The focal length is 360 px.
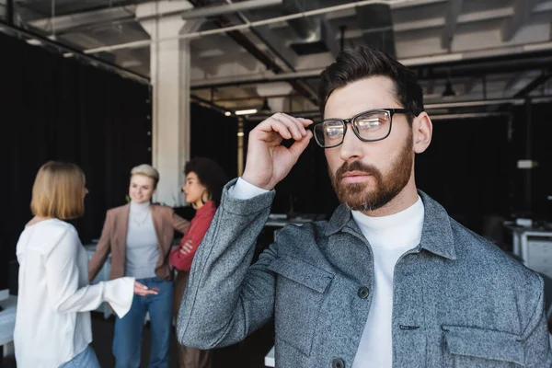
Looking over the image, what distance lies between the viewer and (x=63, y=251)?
1.73m

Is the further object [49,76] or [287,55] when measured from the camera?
[287,55]

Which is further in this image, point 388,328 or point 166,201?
point 166,201

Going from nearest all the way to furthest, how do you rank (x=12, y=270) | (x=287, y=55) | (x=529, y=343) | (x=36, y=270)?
(x=529, y=343) → (x=36, y=270) → (x=12, y=270) → (x=287, y=55)

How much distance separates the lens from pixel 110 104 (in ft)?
16.8

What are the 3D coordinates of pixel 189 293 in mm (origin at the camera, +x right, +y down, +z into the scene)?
(-208, 263, 861)

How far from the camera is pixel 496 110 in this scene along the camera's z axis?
10.3 meters

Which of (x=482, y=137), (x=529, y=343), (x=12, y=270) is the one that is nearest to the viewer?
(x=529, y=343)

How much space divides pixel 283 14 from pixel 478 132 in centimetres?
756

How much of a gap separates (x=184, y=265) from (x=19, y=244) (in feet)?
3.06

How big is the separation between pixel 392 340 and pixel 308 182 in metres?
10.5

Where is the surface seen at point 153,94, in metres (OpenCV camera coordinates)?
(-1.92, -1.40, 5.62)

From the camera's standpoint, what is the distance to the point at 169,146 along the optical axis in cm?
547

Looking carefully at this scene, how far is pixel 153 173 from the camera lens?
118 inches

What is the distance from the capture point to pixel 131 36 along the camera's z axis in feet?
22.5

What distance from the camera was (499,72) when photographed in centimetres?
651

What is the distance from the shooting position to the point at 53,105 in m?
4.34

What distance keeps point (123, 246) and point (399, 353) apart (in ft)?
8.22

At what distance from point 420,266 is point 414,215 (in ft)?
0.53

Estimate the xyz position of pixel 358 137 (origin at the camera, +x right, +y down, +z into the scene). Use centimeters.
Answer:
(21, -12, 91)

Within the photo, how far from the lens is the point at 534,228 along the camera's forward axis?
5.60m

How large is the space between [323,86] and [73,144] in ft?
14.6

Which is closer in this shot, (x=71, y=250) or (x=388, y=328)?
(x=388, y=328)
